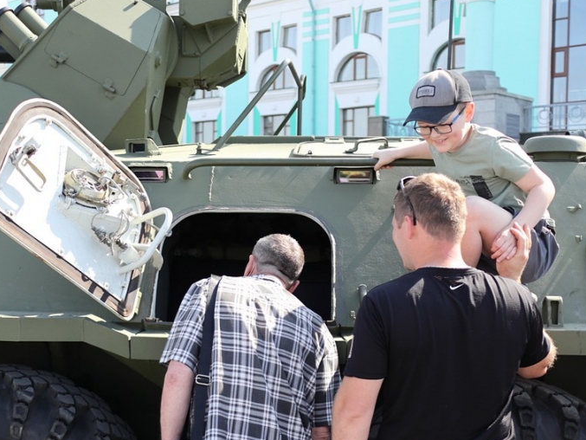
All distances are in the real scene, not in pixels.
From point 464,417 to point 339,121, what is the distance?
76.2 feet

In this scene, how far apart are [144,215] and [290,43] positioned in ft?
78.5

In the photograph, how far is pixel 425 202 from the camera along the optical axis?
297 centimetres

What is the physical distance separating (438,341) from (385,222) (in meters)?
1.52

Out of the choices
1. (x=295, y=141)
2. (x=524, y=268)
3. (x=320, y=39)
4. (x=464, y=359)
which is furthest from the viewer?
(x=320, y=39)

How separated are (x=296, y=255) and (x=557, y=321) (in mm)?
1223

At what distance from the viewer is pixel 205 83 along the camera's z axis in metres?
6.53

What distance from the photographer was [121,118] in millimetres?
5337

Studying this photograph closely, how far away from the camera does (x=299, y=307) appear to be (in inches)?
132

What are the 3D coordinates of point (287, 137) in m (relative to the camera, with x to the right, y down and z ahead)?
(-0.03, -0.49, 5.54)

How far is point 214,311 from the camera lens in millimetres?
3262

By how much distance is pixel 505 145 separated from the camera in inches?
145

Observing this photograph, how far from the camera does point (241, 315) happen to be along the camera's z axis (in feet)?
10.6

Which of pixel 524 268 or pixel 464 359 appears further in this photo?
pixel 524 268

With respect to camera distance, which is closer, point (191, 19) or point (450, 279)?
point (450, 279)

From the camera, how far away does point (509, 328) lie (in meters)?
2.94

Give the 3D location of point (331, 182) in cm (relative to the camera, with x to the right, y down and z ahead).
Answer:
(18, -18, 445)

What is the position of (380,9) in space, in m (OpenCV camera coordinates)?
(2.35, -5.65, 25.36)

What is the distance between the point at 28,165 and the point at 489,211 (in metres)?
1.82

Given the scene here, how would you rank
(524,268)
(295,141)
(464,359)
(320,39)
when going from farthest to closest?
(320,39)
(295,141)
(524,268)
(464,359)

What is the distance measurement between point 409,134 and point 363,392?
1944cm

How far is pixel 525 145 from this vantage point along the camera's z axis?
4651 mm

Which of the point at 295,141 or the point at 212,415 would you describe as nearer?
the point at 212,415
